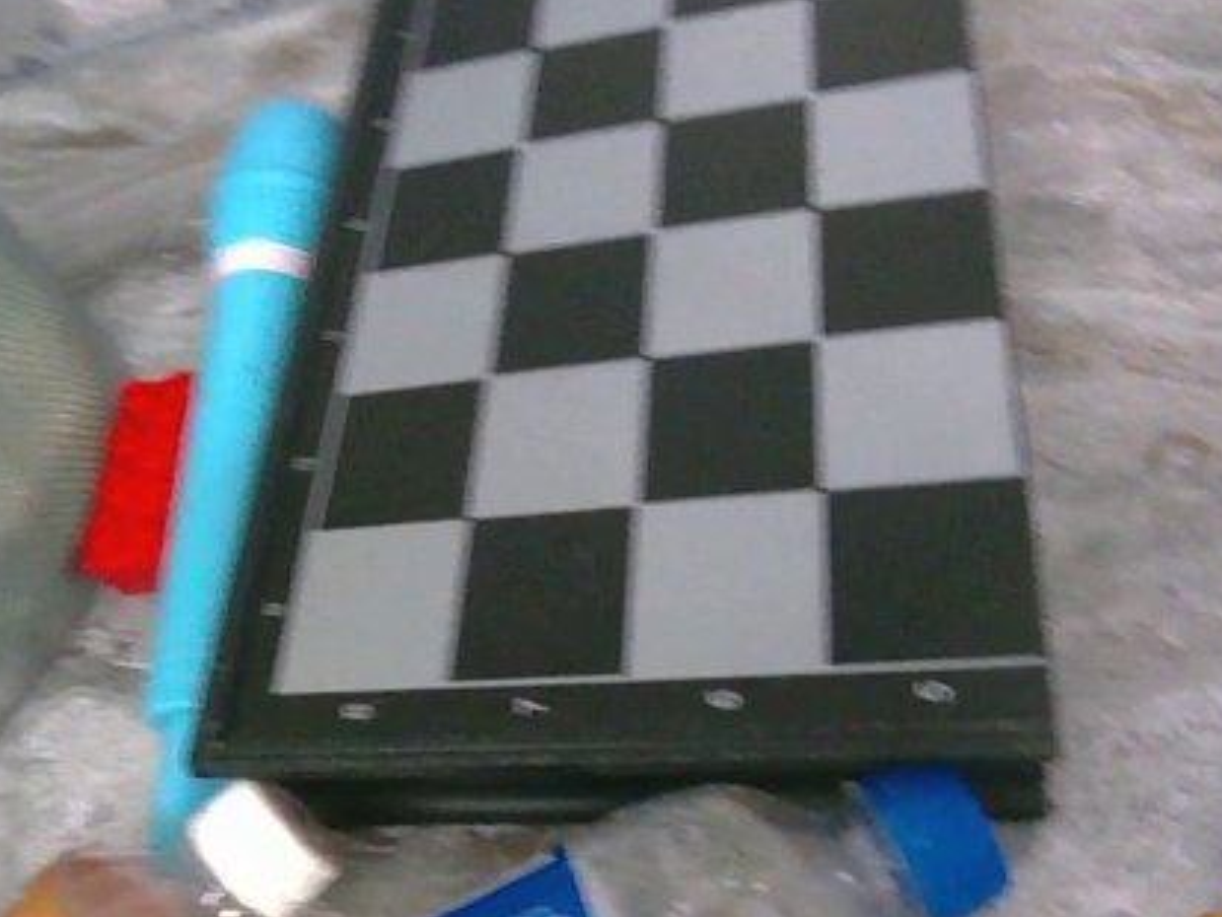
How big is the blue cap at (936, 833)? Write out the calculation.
Physical span: about 2.8 cm
Opposite edges: (911, 769), (969, 915)
Span in pixels = sqrt((969 - 911)^2 + (915 - 769)^2) = 157 px
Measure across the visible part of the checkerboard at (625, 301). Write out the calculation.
Physical span: about 17.2 cm
Opposite edges: (316, 316), (999, 285)
Span in pixels = sqrt((999 - 316)^2 + (316 - 285)^2) = 684 px
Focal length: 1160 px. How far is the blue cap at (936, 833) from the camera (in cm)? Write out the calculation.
Distance from the camera = focal length * physical span / span in pixels = 1160 * 2.8 / 157 = 20.7 cm
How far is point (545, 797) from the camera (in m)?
0.250
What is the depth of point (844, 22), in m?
0.307
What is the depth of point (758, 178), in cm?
28.8
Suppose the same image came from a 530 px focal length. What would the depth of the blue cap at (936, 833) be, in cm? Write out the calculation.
Distance from the camera = focal length * physical span / span in pixels = 530 * 2.8 / 157 = 9.5 cm
